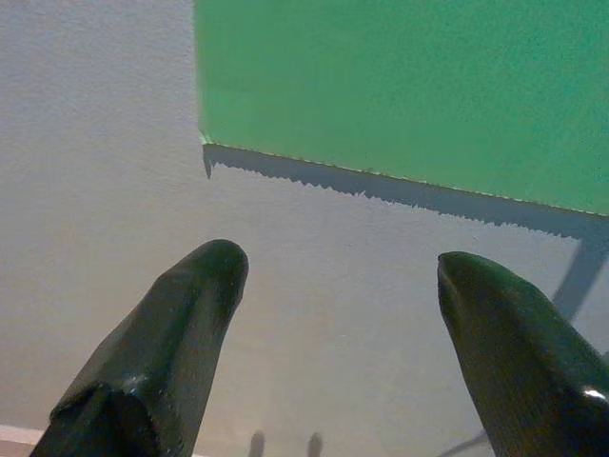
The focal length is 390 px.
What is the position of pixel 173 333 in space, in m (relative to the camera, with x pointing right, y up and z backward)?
(-0.022, -0.017, -0.064)

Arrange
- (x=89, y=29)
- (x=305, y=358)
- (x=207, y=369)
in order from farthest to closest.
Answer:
(x=305, y=358)
(x=89, y=29)
(x=207, y=369)

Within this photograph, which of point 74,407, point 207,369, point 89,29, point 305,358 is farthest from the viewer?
point 305,358

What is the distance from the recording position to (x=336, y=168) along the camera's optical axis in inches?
8.27

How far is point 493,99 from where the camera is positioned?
187 millimetres

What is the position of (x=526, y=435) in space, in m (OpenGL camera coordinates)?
(0.036, -0.034, -0.063)

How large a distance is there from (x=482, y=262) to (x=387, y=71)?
12.2cm

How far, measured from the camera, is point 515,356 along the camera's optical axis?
6.6 centimetres

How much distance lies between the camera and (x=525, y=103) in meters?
0.187

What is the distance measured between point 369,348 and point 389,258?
4.02 inches

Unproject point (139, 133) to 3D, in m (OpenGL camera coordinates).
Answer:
(-0.089, 0.051, -0.204)

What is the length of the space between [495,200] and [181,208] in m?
0.184

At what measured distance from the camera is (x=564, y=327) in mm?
65

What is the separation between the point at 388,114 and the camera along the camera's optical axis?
191 mm

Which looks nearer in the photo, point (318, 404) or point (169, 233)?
point (169, 233)

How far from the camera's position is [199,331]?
0.071 m

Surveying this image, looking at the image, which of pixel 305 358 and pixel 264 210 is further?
pixel 305 358

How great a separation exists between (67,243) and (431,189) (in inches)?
9.51

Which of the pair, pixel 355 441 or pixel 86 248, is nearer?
pixel 86 248

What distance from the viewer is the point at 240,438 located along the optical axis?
0.460 meters

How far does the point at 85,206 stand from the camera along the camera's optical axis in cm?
24.0

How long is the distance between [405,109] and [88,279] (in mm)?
253

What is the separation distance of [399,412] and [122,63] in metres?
0.380
